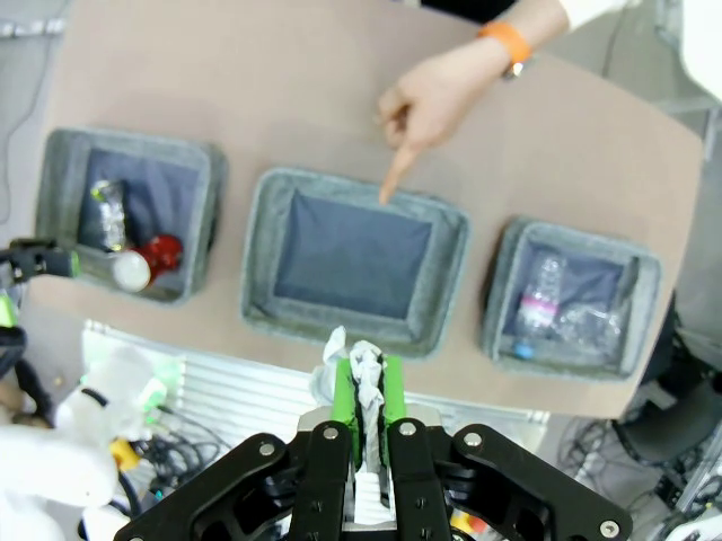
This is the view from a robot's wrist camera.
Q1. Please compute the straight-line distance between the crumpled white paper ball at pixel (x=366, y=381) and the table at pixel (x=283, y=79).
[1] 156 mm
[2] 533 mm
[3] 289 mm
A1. 2

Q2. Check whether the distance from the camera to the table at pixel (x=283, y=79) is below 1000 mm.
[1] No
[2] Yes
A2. 2

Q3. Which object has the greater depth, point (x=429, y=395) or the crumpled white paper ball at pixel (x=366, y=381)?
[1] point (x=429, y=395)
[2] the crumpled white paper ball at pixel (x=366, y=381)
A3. 1

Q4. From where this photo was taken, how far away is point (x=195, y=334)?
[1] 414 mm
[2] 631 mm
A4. 2

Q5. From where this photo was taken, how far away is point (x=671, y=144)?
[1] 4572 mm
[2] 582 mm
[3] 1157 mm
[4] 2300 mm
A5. 2

